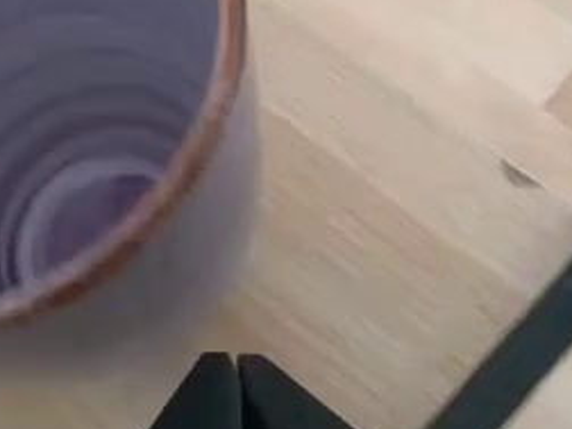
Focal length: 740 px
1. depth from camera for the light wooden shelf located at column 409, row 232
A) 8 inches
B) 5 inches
A
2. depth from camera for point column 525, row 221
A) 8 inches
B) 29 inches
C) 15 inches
A
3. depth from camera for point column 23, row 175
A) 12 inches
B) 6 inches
B
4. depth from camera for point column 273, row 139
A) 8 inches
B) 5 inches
A
